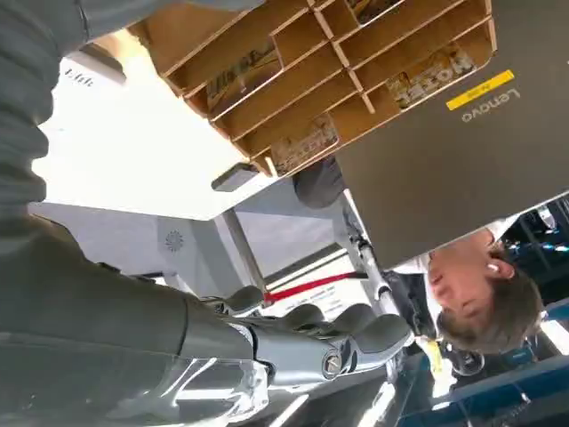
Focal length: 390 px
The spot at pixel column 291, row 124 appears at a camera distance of 30.6 cm.
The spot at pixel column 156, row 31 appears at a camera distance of 24.9 cm.
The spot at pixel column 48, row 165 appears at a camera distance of 40.8 cm.
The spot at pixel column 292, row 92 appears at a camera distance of 28.1 cm.
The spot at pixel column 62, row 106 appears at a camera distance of 32.2 cm.
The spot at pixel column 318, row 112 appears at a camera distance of 29.7 cm.
